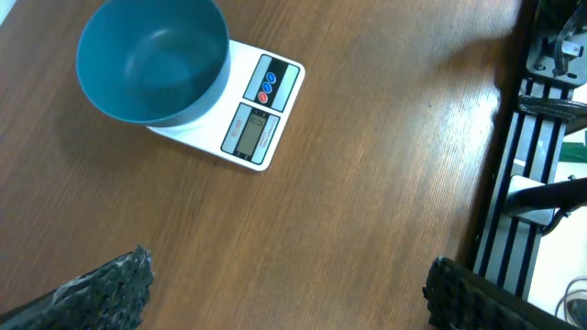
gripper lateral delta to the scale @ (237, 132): left by 7.2 cm
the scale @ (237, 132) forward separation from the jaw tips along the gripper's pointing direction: 28.3 cm
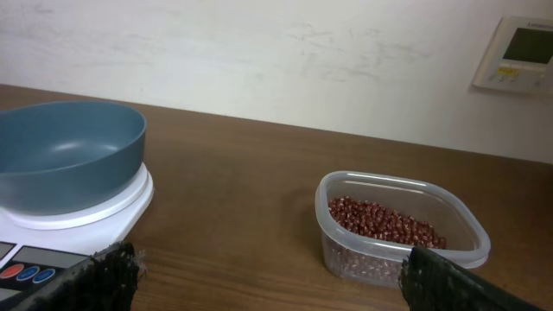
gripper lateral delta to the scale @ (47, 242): left by 21.7 cm
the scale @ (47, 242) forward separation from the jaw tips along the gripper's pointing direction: 13.3 cm
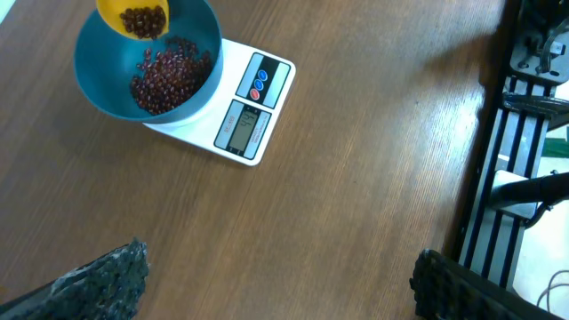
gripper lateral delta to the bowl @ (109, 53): left by 21.8 cm
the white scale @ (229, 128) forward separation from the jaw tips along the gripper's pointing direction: 28.4 cm
